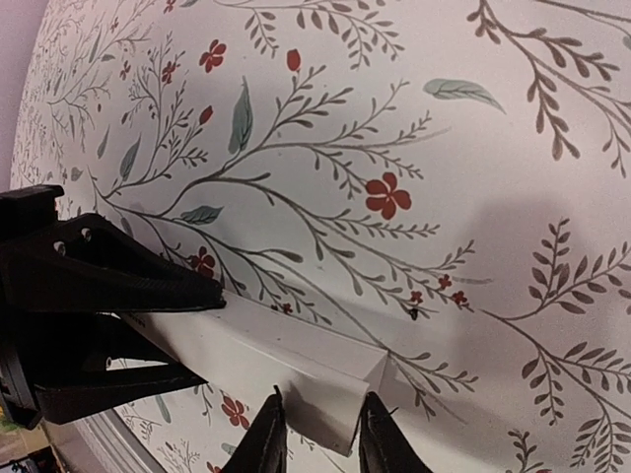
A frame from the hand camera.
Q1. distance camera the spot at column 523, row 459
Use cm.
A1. 8.0 centimeters or so.

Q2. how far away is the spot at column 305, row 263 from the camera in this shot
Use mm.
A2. Around 117 millimeters.

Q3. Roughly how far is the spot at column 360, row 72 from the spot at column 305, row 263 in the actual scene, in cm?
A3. About 6.8 centimeters apart.

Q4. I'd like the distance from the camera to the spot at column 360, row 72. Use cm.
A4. 10.1 centimeters, roughly.

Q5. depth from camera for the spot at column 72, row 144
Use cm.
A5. 23.1 centimeters from the camera.

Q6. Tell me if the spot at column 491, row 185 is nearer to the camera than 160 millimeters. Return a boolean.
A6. true

